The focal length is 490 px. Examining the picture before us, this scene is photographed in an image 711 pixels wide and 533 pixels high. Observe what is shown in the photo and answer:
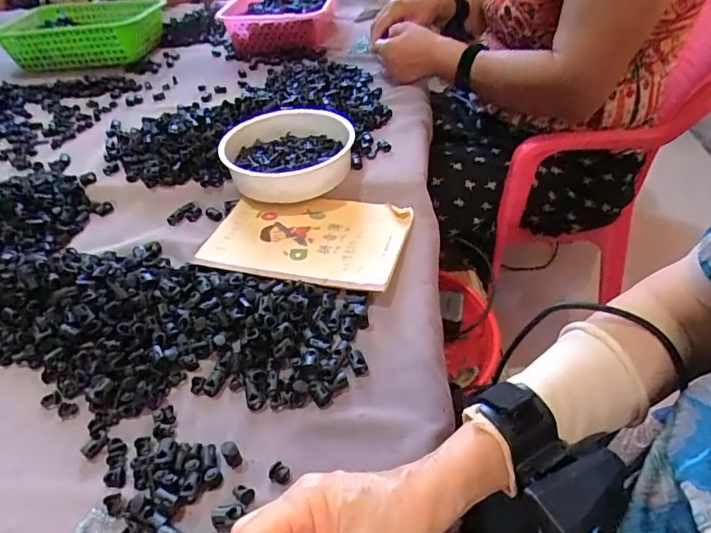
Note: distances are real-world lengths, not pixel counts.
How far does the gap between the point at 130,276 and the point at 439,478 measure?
351 mm

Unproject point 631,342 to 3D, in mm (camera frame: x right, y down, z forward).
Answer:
(184, 51, 326)

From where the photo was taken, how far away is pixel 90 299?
1.464ft

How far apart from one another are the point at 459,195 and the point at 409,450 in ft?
1.75

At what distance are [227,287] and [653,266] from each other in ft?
5.25

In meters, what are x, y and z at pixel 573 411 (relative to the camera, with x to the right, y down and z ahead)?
(0.138, 0.091, 0.308)

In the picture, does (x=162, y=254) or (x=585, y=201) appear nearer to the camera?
(x=162, y=254)

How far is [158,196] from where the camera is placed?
24.22 inches

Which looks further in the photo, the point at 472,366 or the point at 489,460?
the point at 472,366

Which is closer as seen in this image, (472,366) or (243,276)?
(243,276)

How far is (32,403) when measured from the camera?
407 mm

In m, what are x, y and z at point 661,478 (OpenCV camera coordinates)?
(0.183, 0.127, 0.292)

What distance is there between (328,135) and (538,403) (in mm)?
466

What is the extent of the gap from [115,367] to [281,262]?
18.2cm

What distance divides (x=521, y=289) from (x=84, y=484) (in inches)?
52.62

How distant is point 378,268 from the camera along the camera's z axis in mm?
484

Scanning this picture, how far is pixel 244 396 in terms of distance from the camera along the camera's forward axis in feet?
1.32

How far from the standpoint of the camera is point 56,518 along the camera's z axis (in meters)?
0.33

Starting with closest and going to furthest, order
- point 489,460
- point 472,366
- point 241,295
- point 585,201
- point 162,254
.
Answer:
point 489,460
point 241,295
point 162,254
point 472,366
point 585,201

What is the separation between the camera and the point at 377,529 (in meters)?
0.25

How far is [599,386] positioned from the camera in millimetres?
312

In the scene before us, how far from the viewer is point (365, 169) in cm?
62.1

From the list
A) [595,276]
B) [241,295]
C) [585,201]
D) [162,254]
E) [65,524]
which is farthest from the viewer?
[595,276]
